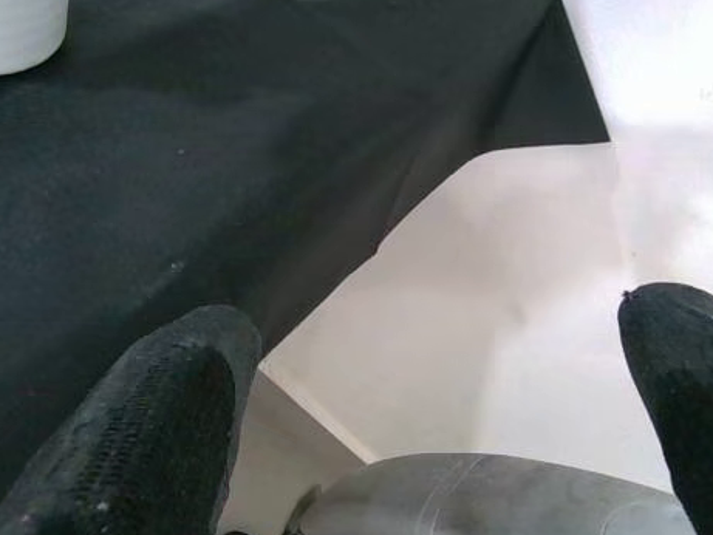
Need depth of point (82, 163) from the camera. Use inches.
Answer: approximately 9.8 in
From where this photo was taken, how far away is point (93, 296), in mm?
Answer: approximately 223 mm
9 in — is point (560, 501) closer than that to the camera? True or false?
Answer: false
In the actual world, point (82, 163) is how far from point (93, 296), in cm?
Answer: approximately 5.8 cm
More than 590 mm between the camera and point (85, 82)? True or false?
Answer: false
